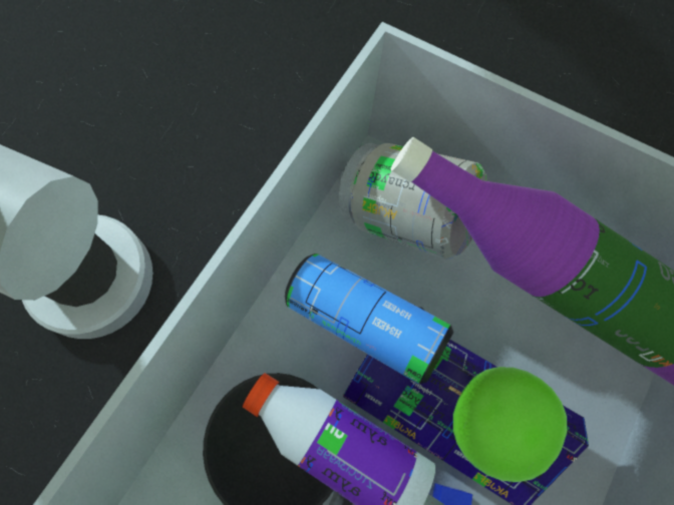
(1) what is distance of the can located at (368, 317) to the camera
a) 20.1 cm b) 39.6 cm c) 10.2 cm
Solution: b
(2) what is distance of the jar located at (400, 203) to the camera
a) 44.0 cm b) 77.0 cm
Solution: a
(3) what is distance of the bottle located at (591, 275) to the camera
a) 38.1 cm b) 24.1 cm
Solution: a
